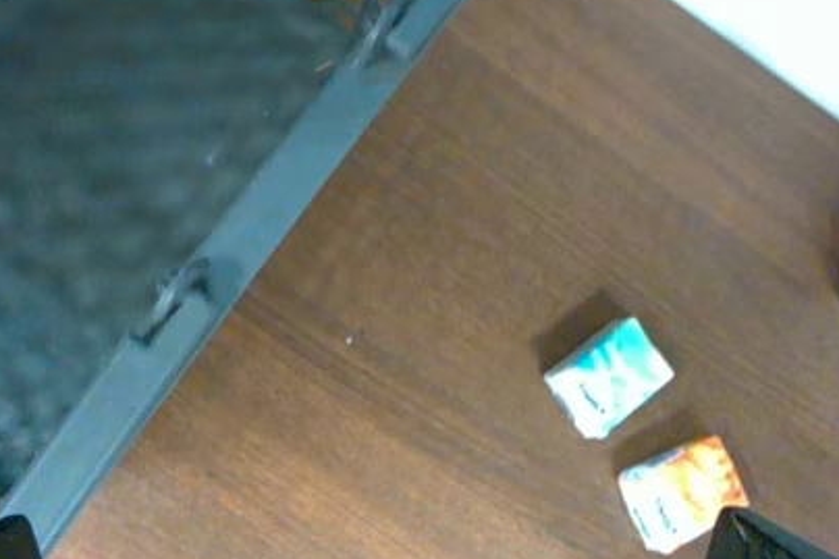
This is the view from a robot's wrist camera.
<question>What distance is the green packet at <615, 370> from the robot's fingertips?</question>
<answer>Right now, the green packet at <615, 370> is 40.0 cm from the gripper tips.</answer>
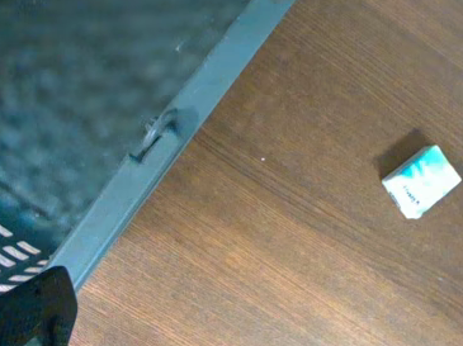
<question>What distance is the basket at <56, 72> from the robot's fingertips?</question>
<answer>Right now, the basket at <56, 72> is 40.5 cm from the gripper tips.</answer>
